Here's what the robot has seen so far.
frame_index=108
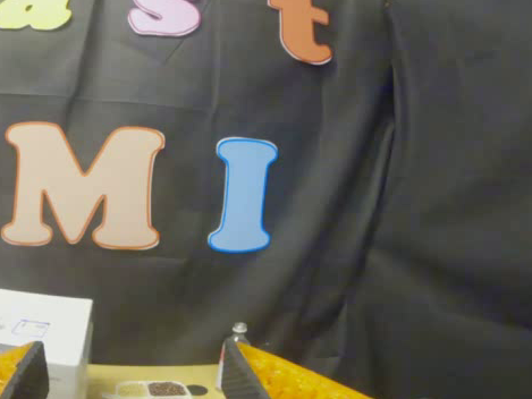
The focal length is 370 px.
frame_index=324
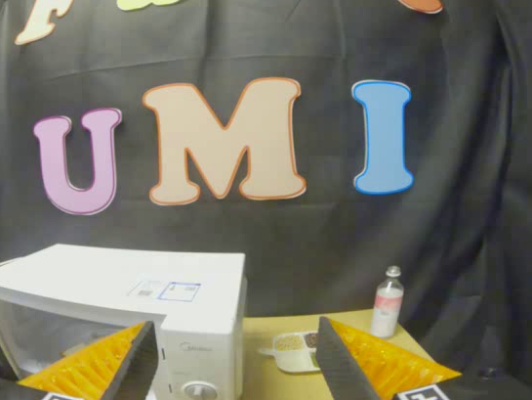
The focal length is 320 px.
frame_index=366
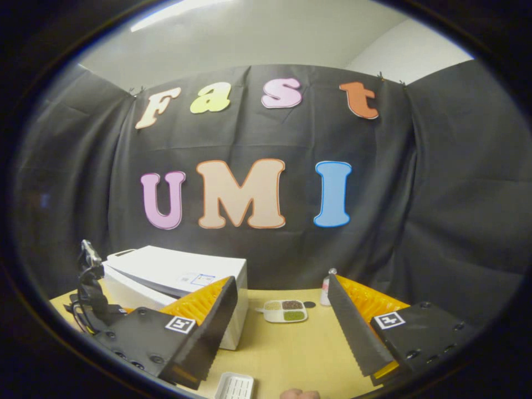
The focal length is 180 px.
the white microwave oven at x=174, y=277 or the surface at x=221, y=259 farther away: surface at x=221, y=259
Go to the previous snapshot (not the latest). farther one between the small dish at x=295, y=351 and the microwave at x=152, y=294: small dish
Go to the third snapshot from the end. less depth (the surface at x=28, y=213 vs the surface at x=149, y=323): surface at x=28, y=213
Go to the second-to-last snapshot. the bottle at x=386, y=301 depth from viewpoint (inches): 23.1
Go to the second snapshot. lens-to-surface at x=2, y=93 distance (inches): 24.6
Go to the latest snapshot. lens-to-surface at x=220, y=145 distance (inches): 27.3
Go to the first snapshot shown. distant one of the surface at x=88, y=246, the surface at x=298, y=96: surface at x=298, y=96
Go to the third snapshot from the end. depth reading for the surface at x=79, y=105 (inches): 27.1
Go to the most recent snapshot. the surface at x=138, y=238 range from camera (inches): 28.9
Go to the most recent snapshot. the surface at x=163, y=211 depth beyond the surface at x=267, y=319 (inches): 10.0
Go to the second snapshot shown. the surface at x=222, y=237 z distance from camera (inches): 27.7
